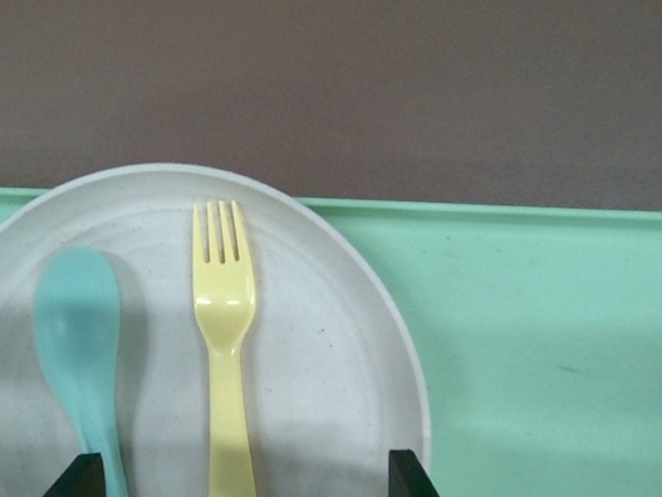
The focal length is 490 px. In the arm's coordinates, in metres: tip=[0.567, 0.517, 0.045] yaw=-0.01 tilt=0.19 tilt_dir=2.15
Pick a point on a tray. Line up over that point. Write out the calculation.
Tray: at (540, 312)
Spot straight below the gripper: (261, 434)
Offset right in the picture ≈ 0.114 m
Offset up in the picture ≈ 0.048 m
Picture right, in the arm's axes = (cos(yaw), sin(yaw)) = (cos(-0.01), sin(-0.01)) = (1.000, -0.010)
Picture up, in the arm's axes = (-sin(yaw), cos(yaw)) = (0.010, 1.000)
Move = offset right × picture right + offset up × picture up = 0.114 × (1.000, -0.010) + 0.048 × (0.010, 1.000) = (0.114, 0.047) m
New position = tip + move = (0.567, 0.517) + (0.114, 0.047) = (0.681, 0.564) m
Length of the move = √(0.114² + 0.047²) = 0.123 m
Lined up before moving (within 0.02 m)? 0.123 ≥ 0.02, so no
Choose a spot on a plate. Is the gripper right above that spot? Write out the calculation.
Plate: at (336, 394)
Spot straight below the gripper: (261, 434)
Offset right in the picture ≈ 0.031 m
Offset up in the picture ≈ 0.017 m
Picture right, in the arm's axes = (cos(yaw), sin(yaw)) = (cos(-0.01), sin(-0.01)) = (1.000, -0.010)
Picture up, in the arm's axes = (-sin(yaw), cos(yaw)) = (0.010, 1.000)
Move = offset right × picture right + offset up × picture up = 0.031 × (1.000, -0.010) + 0.017 × (0.010, 1.000) = (0.031, 0.017) m
New position = tip + move = (0.567, 0.517) + (0.031, 0.017) = (0.598, 0.534) m
Length of the move = √(0.031² + 0.017²) = 0.035 m
Lined up (within 0.02 m)? 0.035 ≥ 0.02, so no
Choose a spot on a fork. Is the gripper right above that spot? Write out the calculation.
Fork: at (224, 293)
Spot straight below the gripper: (261, 434)
Offset right in the picture ≈ -0.013 m
Offset up in the picture ≈ 0.058 m
Picture right, in the arm's axes = (cos(yaw), sin(yaw)) = (cos(-0.01), sin(-0.01)) = (1.000, -0.010)
Picture up, in the arm's axes = (-sin(yaw), cos(yaw)) = (0.010, 1.000)
Move = offset right × picture right + offset up × picture up = -0.013 × (1.000, -0.010) + 0.058 × (0.010, 1.000) = (-0.012, 0.058) m
New position = tip + move = (0.567, 0.517) + (-0.012, 0.058) = (0.555, 0.575) m
Length of the move = √((-0.012)² + 0.058²) = 0.059 m
Lined up (within 0.02 m)? 0.059 ≥ 0.02, so no
